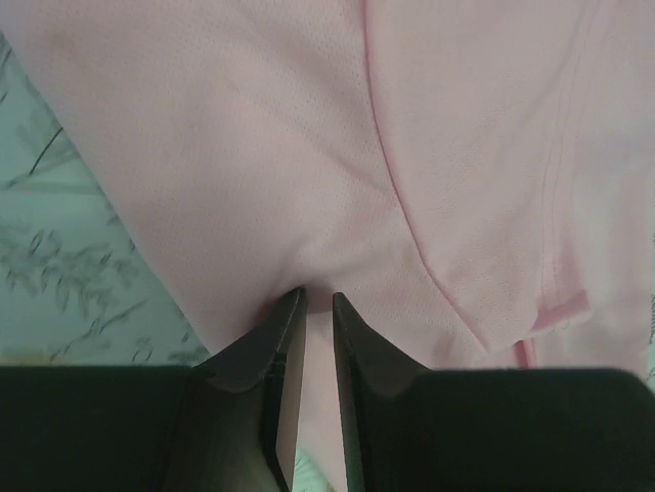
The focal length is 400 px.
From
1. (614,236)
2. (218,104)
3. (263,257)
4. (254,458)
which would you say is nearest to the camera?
(254,458)

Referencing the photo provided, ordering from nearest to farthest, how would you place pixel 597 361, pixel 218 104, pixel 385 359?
pixel 385 359
pixel 218 104
pixel 597 361

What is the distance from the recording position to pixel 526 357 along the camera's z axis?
224 mm

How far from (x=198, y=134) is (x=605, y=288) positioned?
0.773 feet

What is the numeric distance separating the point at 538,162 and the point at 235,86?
0.136 m

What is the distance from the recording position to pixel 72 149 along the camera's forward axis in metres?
0.107

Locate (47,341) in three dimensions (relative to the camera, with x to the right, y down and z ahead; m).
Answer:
(-0.083, 0.028, 0.122)

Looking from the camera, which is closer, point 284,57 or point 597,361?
point 284,57

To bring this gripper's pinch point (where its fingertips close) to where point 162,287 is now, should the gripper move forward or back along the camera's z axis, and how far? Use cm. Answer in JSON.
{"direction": "back", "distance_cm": 1.9}

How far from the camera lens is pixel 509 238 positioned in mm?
184

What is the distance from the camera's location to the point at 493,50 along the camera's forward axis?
0.145 metres

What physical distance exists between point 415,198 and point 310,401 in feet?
0.307

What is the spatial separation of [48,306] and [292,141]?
0.292 ft

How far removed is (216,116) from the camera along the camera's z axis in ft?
0.379

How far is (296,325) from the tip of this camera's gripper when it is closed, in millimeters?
34

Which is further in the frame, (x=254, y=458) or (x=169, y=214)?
(x=169, y=214)

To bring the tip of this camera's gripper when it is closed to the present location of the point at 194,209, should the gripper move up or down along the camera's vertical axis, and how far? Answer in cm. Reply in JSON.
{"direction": "up", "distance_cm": 3.0}

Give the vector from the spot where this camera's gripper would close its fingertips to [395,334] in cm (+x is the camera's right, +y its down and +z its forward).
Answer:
(3.4, 1.8, 2.3)

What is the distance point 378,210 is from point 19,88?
0.110 metres

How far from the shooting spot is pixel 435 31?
0.436ft

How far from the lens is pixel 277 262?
138 mm

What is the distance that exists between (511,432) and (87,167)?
11.7 cm

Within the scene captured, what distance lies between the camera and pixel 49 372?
0.033 metres

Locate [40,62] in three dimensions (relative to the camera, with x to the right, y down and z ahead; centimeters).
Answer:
(-6.8, -4.6, 9.6)

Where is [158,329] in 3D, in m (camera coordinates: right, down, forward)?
(-0.054, 0.027, 0.135)

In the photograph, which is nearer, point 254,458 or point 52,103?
point 254,458

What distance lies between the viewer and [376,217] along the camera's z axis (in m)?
0.147
